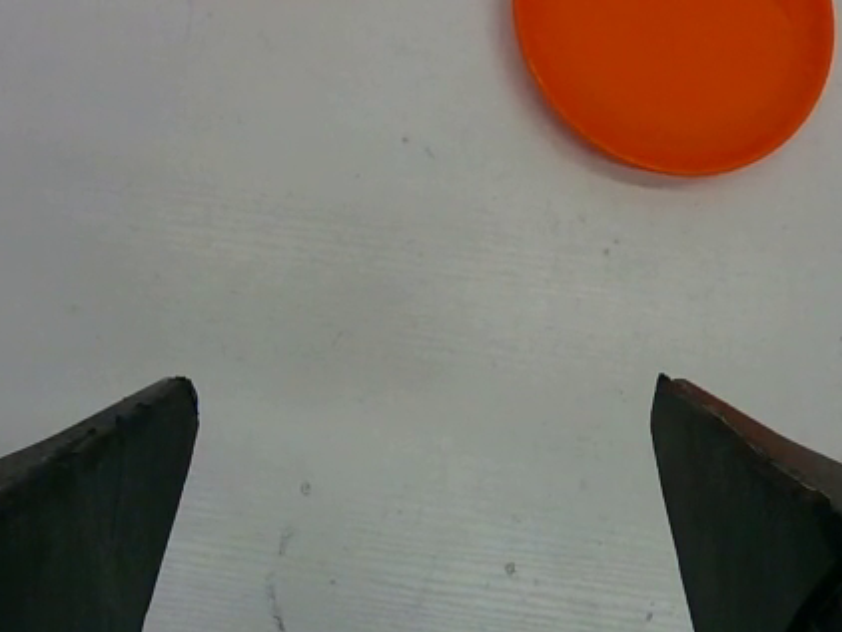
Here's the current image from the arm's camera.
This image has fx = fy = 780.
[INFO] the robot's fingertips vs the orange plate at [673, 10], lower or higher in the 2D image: Lower.
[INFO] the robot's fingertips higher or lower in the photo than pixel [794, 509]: Higher.
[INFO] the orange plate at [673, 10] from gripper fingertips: 286 mm.
